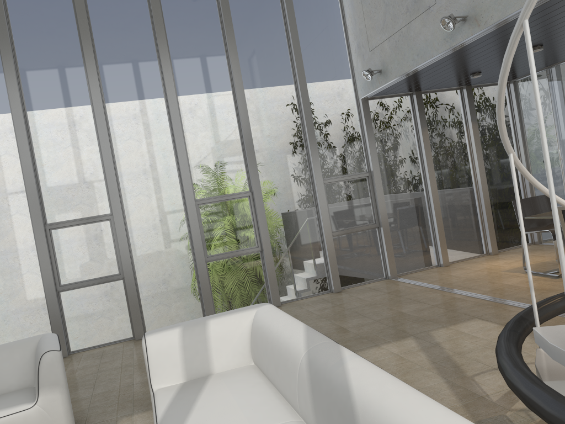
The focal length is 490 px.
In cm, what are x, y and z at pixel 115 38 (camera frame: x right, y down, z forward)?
(-215, -222, 627)

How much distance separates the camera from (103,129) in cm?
610

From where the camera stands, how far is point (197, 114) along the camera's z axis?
21.5 feet

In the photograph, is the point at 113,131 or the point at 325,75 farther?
the point at 325,75

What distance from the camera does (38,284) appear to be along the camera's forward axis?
5.95 meters

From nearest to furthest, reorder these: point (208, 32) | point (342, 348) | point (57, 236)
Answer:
point (342, 348), point (57, 236), point (208, 32)

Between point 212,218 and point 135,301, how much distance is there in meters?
1.43

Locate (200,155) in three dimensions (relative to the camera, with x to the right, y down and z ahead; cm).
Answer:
(-110, -75, 655)

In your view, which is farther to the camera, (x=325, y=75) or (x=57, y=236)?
(x=325, y=75)

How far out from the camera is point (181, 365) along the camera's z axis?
10.6ft

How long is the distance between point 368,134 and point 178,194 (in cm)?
286

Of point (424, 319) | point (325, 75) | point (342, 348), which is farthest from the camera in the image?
point (325, 75)

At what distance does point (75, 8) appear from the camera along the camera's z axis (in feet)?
20.0

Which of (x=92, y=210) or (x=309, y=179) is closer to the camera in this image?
(x=92, y=210)

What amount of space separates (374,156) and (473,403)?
4.61 meters

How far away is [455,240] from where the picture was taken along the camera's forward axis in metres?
7.67

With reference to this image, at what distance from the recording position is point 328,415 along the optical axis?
199cm

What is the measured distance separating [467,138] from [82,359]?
6.35 metres

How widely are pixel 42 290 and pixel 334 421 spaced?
5106mm

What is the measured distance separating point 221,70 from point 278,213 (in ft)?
6.91

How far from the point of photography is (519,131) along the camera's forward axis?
797cm

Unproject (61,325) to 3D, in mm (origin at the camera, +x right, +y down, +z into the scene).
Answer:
(-2668, 1369, 5908)

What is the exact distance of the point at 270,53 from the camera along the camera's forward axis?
22.5 feet
